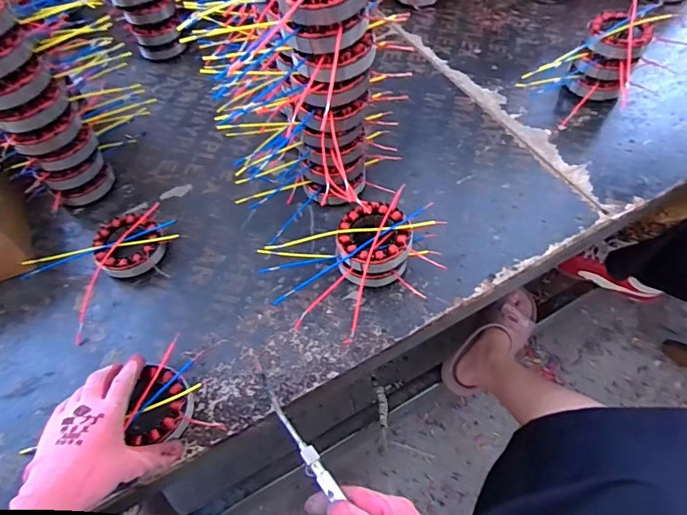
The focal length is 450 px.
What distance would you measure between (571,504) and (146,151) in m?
0.728

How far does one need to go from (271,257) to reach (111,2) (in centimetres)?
55.0

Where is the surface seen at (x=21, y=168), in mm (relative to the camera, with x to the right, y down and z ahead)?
(-432, -120, 602)

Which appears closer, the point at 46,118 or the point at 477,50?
the point at 46,118

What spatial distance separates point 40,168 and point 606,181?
0.764m

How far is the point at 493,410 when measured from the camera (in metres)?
0.998

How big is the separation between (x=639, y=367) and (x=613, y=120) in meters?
0.622

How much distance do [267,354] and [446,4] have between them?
0.763m

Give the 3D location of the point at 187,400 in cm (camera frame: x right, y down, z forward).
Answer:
(-16.2, 14.9, 46.8)

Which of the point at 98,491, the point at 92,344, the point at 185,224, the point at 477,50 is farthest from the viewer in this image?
the point at 477,50

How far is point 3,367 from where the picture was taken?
1.734ft

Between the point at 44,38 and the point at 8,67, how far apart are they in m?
0.080

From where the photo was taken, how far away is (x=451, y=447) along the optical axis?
0.974 metres

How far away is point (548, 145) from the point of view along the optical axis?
0.661 metres

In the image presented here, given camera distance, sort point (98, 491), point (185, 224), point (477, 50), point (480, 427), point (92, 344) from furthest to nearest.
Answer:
point (480, 427) > point (477, 50) > point (185, 224) > point (92, 344) > point (98, 491)

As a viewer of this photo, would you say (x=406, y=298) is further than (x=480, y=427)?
No

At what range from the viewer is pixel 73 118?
1.898 feet

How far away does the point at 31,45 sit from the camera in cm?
52.0

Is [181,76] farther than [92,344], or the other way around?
[181,76]

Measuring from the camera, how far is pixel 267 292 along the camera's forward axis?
0.564 meters

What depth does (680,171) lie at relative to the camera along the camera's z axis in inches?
24.38

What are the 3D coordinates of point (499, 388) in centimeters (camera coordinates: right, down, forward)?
(25.5, 21.4, 74.1)

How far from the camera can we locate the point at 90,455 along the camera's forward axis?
1.268ft
